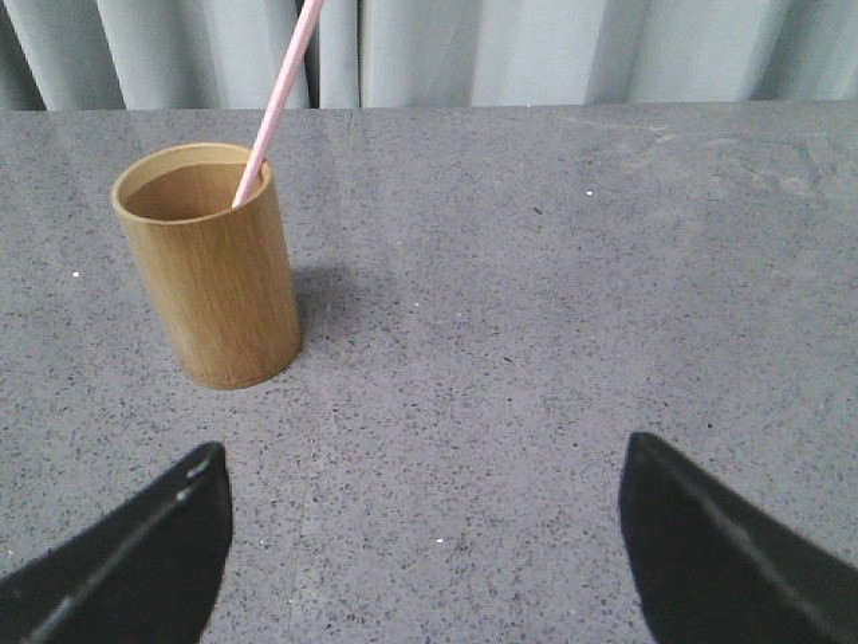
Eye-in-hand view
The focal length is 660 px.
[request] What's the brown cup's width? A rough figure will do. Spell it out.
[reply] eight centimetres
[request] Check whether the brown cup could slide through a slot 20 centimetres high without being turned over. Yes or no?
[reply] yes
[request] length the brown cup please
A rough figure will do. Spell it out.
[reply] fifteen centimetres
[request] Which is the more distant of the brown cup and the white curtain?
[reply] the white curtain
